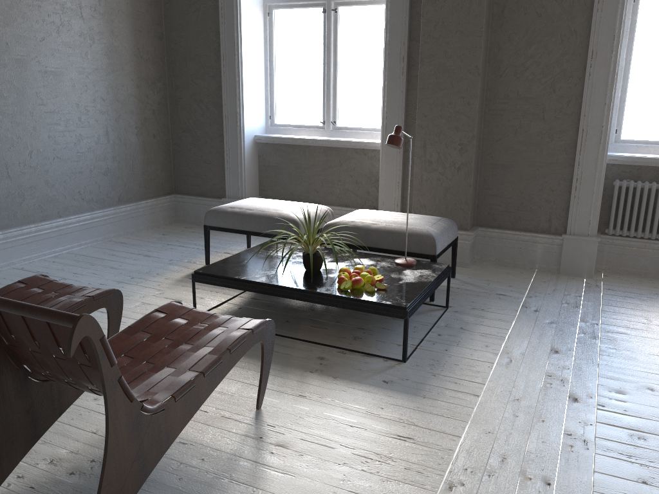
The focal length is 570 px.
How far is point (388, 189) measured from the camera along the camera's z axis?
15.7ft

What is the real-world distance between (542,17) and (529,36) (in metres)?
0.15

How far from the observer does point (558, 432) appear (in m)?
2.28

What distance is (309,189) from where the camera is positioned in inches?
211

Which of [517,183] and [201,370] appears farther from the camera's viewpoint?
[517,183]

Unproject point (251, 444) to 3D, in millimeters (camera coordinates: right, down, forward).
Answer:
(-387, 748, 2162)

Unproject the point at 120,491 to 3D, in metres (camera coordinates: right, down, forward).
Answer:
(-0.70, 0.73, 1.70)

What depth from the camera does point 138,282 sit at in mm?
3969

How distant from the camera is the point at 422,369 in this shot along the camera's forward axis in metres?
2.79

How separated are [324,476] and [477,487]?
53 cm

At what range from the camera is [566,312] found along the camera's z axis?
358 cm

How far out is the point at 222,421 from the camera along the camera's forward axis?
231 centimetres

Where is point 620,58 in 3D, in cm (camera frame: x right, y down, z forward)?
(183, -129, 392)

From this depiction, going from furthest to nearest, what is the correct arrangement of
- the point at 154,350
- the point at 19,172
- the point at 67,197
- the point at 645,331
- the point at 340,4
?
the point at 340,4
the point at 67,197
the point at 19,172
the point at 645,331
the point at 154,350

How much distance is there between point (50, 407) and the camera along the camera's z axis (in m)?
2.02

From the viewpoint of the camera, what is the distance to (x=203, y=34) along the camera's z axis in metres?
5.20

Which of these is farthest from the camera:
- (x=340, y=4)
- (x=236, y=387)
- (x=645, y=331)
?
(x=340, y=4)

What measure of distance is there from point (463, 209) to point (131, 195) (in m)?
3.01

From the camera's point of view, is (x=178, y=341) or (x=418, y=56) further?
(x=418, y=56)

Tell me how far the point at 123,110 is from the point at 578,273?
4.05 m

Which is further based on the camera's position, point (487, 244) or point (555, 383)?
point (487, 244)

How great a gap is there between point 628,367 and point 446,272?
1.10 m

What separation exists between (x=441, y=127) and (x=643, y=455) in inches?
110
